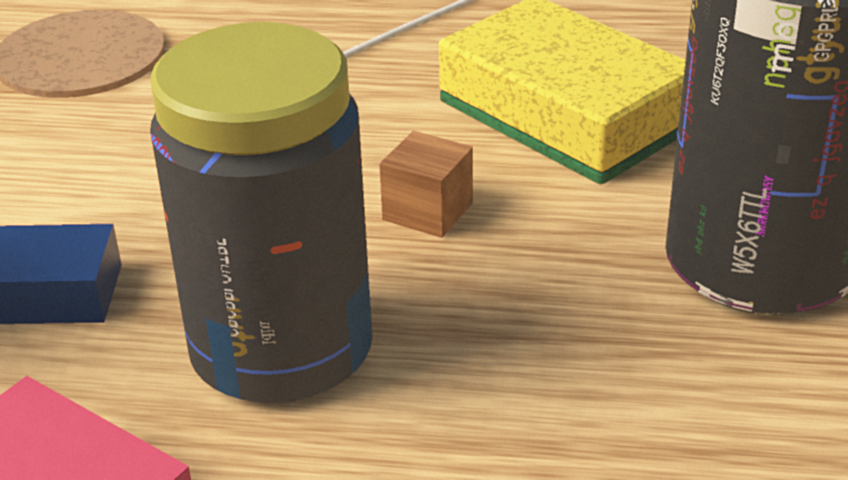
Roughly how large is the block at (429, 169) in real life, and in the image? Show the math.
Actual span ≈ 4.0 cm
Endpoints: (413, 229), (438, 137)
Span in pixels = √((438 - 413)² + (229 - 137)²) = 95 px
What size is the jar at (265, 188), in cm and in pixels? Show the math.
Actual span ≈ 13.1 cm
Endpoints: (237, 24), (302, 398)
Span in pixels = √((302 - 237)² + (398 - 24)²) = 380 px
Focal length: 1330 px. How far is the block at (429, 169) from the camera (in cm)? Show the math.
Distance from the camera = focal length · actual span / span in pixels = 1330 · 4.0 / 95 = 56.0 cm
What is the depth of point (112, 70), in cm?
66.3
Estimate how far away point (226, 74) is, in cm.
42.0
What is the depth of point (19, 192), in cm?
58.5
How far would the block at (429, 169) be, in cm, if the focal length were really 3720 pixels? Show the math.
Distance from the camera = focal length · actual span / span in pixels = 3720 · 4.0 / 95 = 156.6 cm
